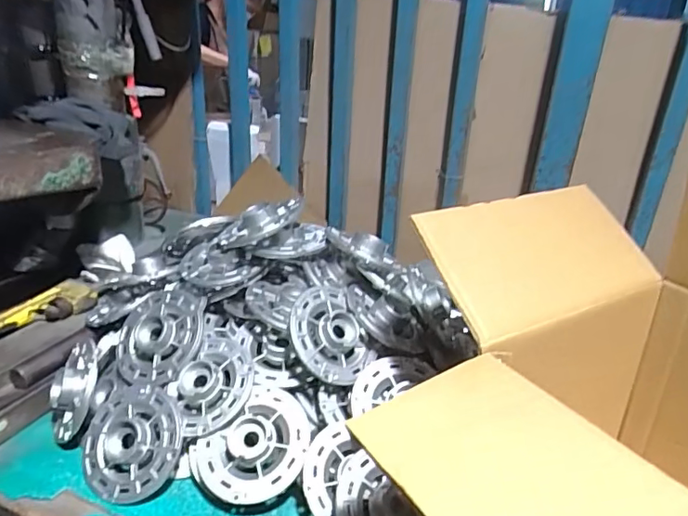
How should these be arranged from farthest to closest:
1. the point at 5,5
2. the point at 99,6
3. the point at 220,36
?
the point at 220,36 > the point at 5,5 > the point at 99,6

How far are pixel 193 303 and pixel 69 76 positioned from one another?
41.3cm

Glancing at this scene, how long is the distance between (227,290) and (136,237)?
307 mm

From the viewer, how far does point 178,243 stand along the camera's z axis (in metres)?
0.686

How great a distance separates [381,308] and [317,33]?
0.708m

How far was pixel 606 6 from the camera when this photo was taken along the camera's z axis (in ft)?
2.626

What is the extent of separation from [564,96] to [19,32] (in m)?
1.012

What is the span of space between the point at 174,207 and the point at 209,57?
1253 mm

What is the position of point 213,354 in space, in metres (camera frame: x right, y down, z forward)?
(-0.144, 0.105, 0.575)

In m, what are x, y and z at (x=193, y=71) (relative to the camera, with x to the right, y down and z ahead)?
(-0.311, -0.384, 1.083)

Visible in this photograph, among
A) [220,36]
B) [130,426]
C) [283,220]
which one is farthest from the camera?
[220,36]

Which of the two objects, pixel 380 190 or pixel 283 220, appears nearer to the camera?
pixel 283 220

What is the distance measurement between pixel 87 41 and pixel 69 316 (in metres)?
0.379

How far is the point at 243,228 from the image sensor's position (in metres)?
0.625

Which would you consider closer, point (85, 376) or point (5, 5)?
point (85, 376)

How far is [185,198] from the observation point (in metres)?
1.237

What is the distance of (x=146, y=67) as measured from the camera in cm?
99.4

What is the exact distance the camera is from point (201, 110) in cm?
113.0

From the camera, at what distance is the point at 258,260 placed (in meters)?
0.627

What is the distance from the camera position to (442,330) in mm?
623

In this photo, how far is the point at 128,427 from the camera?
0.526 m

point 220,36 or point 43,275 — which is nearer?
point 43,275

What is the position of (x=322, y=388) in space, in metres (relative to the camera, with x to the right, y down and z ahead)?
(-0.023, 0.137, 0.551)
